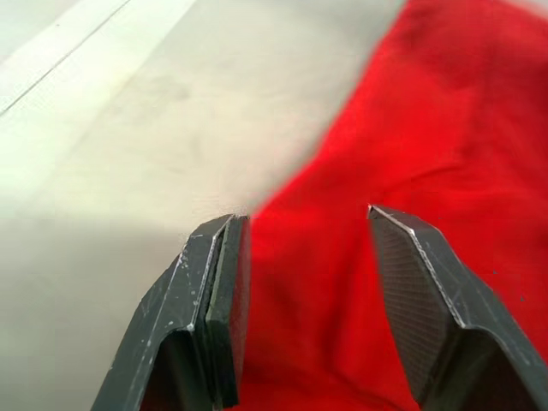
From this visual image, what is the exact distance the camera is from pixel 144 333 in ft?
0.182

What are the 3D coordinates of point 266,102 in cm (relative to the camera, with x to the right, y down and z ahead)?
(-0.3, -4.8, 16.2)

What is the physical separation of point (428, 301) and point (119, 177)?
11.4cm

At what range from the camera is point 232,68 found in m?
0.173

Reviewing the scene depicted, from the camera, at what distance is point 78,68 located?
0.158 m

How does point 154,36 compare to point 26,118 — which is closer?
point 26,118

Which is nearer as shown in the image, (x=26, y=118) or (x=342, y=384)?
(x=342, y=384)

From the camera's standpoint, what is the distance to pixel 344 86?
0.175 m

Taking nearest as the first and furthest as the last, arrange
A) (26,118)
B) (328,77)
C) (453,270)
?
(453,270), (26,118), (328,77)

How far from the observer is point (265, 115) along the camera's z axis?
0.514 ft

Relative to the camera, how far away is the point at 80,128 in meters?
0.140

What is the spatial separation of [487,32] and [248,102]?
169 millimetres

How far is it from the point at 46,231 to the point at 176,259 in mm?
74

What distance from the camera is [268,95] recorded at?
0.164 metres

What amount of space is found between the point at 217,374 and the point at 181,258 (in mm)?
23

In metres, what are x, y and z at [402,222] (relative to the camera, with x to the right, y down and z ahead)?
(0.029, 0.005, 0.077)

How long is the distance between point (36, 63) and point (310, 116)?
13.1 centimetres

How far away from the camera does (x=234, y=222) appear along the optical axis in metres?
0.080

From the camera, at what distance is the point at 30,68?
0.154m

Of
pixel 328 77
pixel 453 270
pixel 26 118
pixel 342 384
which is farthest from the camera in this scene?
pixel 328 77

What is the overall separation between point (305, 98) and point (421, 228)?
0.110 metres

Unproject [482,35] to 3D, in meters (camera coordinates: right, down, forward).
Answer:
(0.131, -0.105, 0.210)

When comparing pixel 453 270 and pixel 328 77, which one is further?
pixel 328 77
